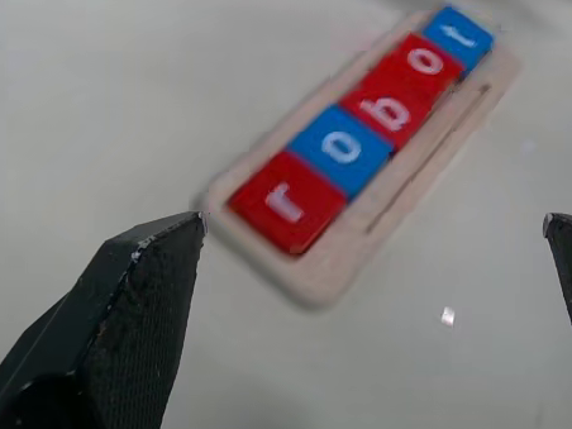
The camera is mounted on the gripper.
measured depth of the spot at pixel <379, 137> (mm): 198
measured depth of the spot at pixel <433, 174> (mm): 201
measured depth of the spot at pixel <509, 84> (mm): 233
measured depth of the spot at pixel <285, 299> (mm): 168
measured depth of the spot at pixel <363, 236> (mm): 182
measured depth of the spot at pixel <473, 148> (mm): 213
